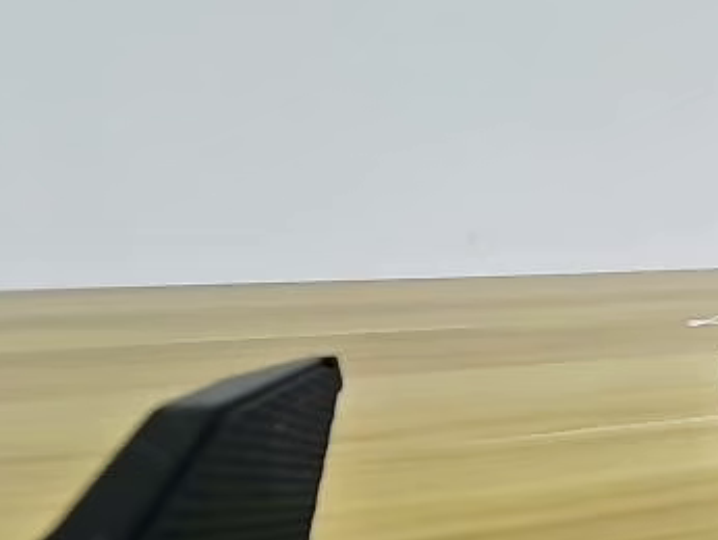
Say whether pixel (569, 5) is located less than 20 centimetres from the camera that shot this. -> Nope.
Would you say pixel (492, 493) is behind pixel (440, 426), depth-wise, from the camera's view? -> Nope.
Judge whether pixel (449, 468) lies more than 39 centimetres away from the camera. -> Nope.
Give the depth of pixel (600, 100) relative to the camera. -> Approx. 53.6 centimetres.
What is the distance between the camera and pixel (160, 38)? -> Approx. 51.4 centimetres.
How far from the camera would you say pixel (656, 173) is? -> Approx. 55.6 centimetres.
